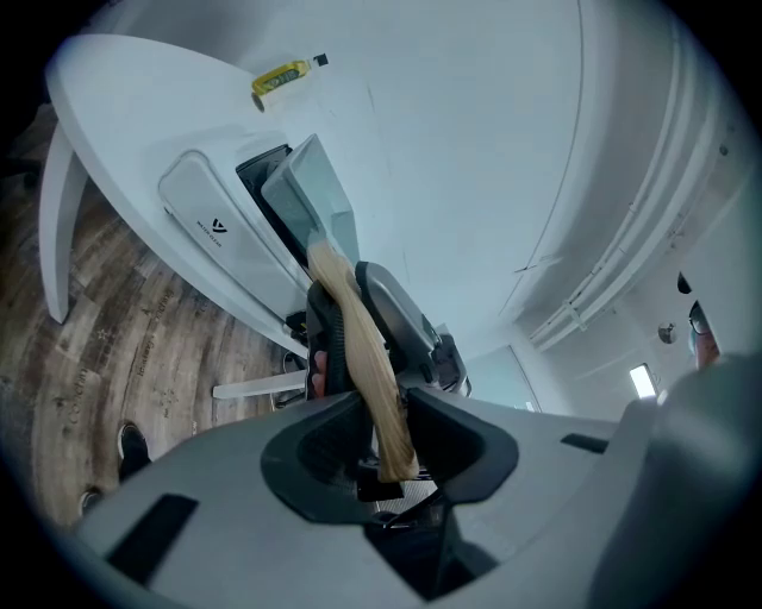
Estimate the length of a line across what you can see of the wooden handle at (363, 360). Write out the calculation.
Physical size ≈ 2.1 cm
Opposite edges: (348, 365), (385, 353)
Apparent size = √((385 - 348)² + (365 - 353)²) = 39 px
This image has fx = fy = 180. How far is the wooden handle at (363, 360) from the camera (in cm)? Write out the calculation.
Depth = focal length · physical size / apparent size = 180 · 2.1 / 39 = 9.7 cm
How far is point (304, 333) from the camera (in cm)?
24.9
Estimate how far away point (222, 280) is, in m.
0.156
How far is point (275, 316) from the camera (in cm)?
23.1
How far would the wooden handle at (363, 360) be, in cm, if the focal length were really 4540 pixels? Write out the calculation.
Depth = focal length · physical size / apparent size = 4540 · 2.1 / 39 = 244.5 cm
